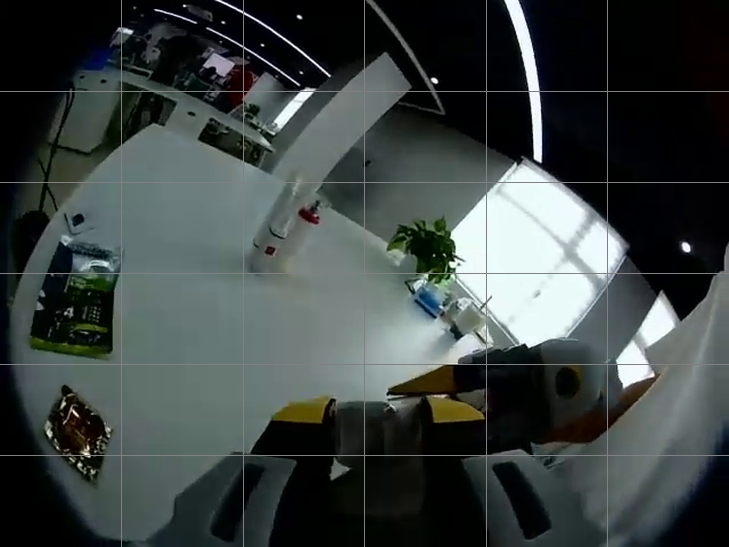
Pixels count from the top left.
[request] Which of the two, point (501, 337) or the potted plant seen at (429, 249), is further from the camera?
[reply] point (501, 337)
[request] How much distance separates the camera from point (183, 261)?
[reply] around 0.26 m
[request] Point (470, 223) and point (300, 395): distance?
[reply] around 2.77 m
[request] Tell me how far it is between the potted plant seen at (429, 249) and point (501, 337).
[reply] around 1.55 m
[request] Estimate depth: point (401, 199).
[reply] around 2.99 m
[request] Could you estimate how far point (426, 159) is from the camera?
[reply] around 2.87 m
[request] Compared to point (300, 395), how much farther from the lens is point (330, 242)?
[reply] around 0.57 m
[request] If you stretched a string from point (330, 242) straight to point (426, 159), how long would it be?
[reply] around 2.71 m
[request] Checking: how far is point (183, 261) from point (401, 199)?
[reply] around 3.01 m
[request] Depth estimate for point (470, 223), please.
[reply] around 2.59 m
